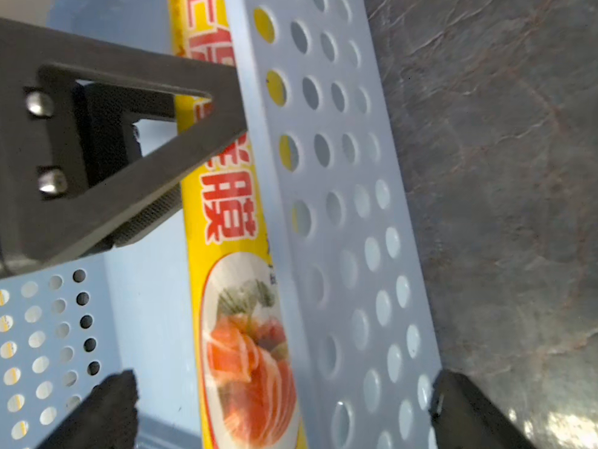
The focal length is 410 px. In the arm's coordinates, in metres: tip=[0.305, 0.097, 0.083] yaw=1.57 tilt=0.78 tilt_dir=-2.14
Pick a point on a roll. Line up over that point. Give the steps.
Roll: at (243, 319)
Spot straight below the gripper: (406, 306)
Error right in the picture ≈ -0.020 m
Error up in the picture ≈ 0.011 m, ignoring height (the point only appears below the landing spot because of the viewpoint)
Picture right, in the arm's axes = (cos(yaw), sin(yaw)) = (cos(1.57), sin(1.57)) = (0.001, 1.000)
Picture up, in the arm's axes = (-sin(yaw), cos(yaw)) = (-1.000, 0.001)
Move = error right * picture right + error up * picture up = -0.020 * (0.001, 1.000) + 0.011 * (-1.000, 0.001) = (-0.011, -0.020) m
Target = tip + move = (0.305, 0.097) + (-0.011, -0.020) = (0.294, 0.077) m
Length of the move = sqrt((-0.011)^2 + (-0.020)^2) = 0.023 m
Lined up before moving (within 0.02 m)? 0.023 >= 0.02, so no
